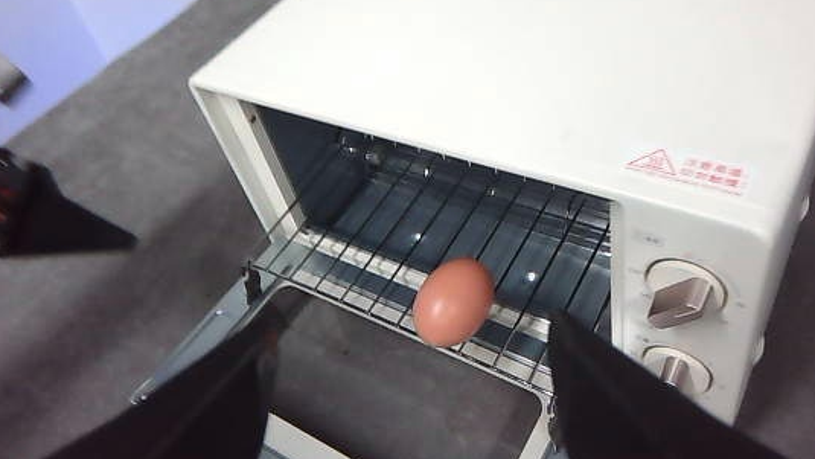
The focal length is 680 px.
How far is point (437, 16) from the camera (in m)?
0.450
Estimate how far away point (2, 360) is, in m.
0.579
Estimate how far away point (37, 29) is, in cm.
129.2
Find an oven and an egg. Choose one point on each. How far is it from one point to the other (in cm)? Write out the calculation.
Oven: pixel (593, 127), depth ≈ 34.4 cm
Egg: pixel (454, 298), depth ≈ 41.9 cm
Difference in the image plane ≈ 11.9 cm
Depth difference = 41.9 − 34.4 = 7.5 cm
Total distance = √(difference in the image plane² + depth difference²) = √(11.9² + 7.5²) = 14.1 cm
